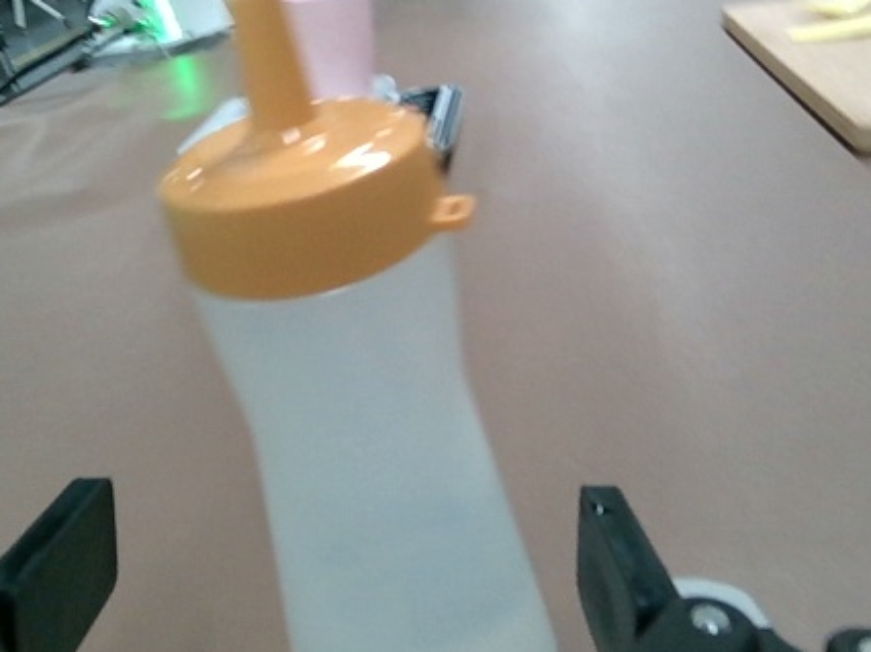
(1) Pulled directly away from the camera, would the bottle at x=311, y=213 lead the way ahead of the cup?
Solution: no
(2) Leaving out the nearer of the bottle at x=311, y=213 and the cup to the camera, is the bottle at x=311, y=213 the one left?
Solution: no
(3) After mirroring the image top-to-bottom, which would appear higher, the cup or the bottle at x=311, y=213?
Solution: the bottle
